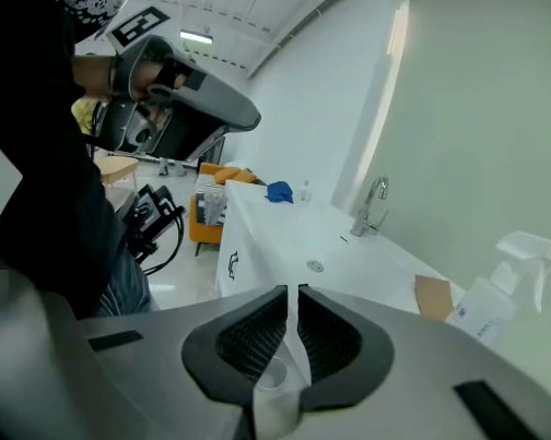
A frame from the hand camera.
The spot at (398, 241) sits 0.669 metres from the camera.
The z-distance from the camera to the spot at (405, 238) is 0.641 metres.
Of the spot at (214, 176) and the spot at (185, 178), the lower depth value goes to the spot at (214, 176).
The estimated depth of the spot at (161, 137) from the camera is 0.150 metres.
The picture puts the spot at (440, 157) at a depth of 0.483 metres.
